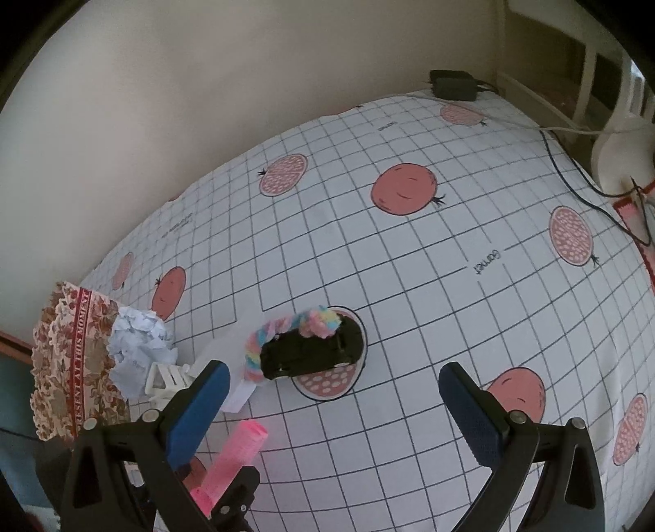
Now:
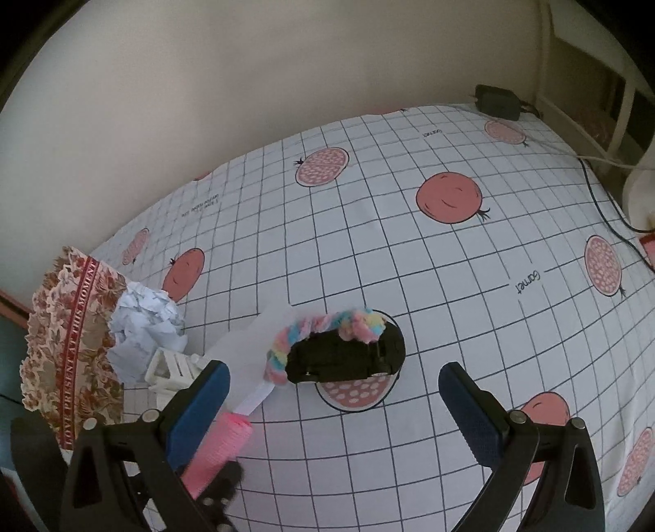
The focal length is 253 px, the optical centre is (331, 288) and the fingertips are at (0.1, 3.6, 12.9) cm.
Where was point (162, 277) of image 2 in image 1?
[150, 298]
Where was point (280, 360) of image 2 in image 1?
[254, 361]
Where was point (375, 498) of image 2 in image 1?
[358, 479]
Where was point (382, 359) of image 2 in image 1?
[343, 351]
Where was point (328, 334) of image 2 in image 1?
[291, 333]
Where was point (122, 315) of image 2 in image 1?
[118, 337]
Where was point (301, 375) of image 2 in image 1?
[274, 371]
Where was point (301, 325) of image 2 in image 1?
[266, 328]
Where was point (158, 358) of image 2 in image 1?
[154, 371]
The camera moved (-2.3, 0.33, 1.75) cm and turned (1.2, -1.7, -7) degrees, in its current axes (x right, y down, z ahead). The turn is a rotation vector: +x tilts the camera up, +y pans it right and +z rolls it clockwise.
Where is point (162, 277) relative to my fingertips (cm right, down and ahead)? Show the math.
Same point in image 1: (150, 298)
Lens distortion: too large to triangulate
Estimated depth ≈ 26.4 cm
Right of the camera ≈ -21.1 cm
Down from the camera ≈ -1.3 cm
From the fingertips = (right, down, depth) - fingertips = (-21.1, -1.3, 26.4) - (0.1, 3.6, 12.9) = (-21.2, -4.9, 13.5) cm
Between the fingers? no
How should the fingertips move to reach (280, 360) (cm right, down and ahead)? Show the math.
Same point in image 1: (254, 361)
Lens distortion: too large to triangulate
Estimated depth ≈ 14.1 cm
Right of the camera ≈ -3.0 cm
Down from the camera ≈ 4.2 cm
From the fingertips = (right, down, depth) - fingertips = (-3.0, 4.2, 14.1) - (0.1, 3.6, 12.9) = (-3.1, 0.6, 1.2) cm
Between the fingers? maybe
